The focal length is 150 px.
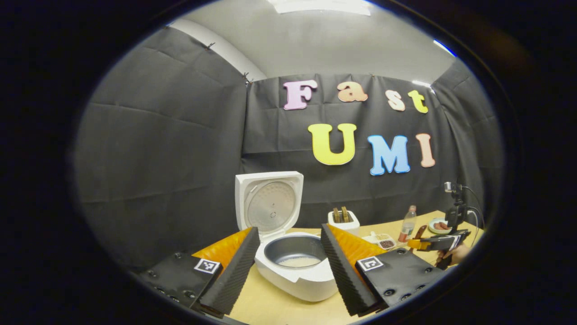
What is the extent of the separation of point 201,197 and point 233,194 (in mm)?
288

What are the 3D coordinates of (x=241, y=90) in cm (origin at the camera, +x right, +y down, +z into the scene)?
(-44.0, -78.6, 112.9)

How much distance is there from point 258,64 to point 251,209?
10.568ft

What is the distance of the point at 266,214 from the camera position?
450 mm

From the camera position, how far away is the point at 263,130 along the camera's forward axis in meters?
1.100

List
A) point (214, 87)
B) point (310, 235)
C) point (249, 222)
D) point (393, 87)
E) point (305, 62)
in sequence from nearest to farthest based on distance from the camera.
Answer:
point (249, 222)
point (310, 235)
point (214, 87)
point (393, 87)
point (305, 62)

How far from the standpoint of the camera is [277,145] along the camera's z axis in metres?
1.059

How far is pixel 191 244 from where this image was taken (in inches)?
21.73

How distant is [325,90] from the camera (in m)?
1.057

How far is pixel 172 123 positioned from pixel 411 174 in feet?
5.309

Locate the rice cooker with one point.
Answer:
[293,266]

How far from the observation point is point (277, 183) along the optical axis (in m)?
0.457

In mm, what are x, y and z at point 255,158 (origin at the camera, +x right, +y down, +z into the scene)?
(-252, -55, 1073)

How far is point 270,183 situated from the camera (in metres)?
0.439

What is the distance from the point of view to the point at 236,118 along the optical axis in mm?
1065

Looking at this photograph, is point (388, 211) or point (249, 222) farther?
point (388, 211)

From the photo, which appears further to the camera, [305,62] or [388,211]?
[305,62]

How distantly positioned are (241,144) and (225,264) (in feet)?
3.711
